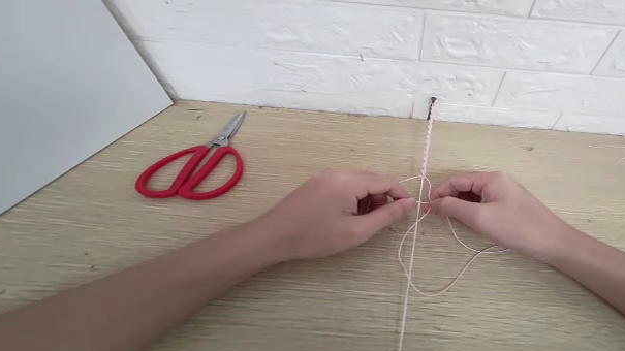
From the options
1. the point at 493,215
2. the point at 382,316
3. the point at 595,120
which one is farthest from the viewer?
the point at 595,120

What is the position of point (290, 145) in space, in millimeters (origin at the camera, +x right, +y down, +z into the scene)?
(-25, -48, 418)

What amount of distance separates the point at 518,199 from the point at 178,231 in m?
0.30

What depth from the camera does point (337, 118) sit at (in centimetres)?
44.7

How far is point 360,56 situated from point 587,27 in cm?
24.3

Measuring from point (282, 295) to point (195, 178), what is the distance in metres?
0.18

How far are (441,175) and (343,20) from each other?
0.24m

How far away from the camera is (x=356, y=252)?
0.31 meters

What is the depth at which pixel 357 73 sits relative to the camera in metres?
0.37

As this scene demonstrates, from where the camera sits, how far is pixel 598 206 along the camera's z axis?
28.7cm

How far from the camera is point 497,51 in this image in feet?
0.93

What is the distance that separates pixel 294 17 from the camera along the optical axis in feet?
1.06

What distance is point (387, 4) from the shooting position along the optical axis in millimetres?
275

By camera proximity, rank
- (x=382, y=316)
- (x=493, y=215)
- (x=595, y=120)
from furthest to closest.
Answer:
(x=595, y=120), (x=382, y=316), (x=493, y=215)

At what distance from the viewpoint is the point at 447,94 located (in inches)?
14.32

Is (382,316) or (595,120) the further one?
(595,120)

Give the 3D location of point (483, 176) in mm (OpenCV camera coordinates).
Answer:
(145, 6, 262)

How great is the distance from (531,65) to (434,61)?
11.1cm

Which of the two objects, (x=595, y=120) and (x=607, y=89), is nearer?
(x=607, y=89)

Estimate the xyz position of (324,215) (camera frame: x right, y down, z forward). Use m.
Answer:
(0.011, 0.039, 0.267)

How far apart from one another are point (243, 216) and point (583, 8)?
41.8cm

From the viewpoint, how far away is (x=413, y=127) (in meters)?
0.41
